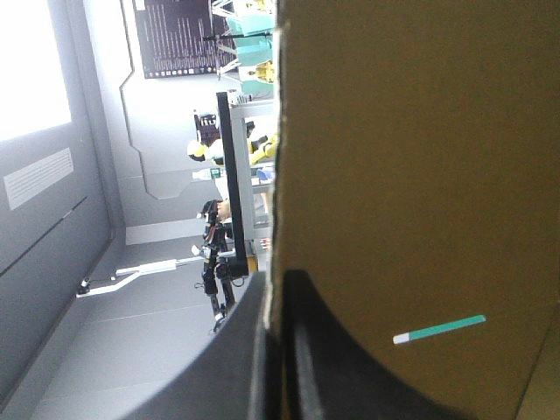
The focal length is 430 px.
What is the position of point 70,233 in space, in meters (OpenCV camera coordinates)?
(-1.808, 0.396, 3.827)

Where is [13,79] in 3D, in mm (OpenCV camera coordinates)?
(-1890, -785, 3144)

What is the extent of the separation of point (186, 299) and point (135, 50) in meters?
2.43

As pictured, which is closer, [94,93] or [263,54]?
[263,54]

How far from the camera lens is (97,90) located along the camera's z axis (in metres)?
4.35

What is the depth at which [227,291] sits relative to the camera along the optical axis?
194.7 cm

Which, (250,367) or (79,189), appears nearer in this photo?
(250,367)

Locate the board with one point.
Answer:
(411, 175)

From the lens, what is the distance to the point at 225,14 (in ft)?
9.36

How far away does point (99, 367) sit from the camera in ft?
10.27

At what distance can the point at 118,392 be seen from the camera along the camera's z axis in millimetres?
2920

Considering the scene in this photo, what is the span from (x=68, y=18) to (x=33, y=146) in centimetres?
148.9

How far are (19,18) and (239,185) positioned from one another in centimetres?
264.2

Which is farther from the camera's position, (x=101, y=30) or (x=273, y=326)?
(x=101, y=30)

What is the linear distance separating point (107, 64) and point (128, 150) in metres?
0.87

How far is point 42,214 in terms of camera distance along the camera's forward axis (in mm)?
3403

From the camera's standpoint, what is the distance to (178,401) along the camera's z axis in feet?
0.20

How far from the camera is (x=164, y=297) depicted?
3.82 m
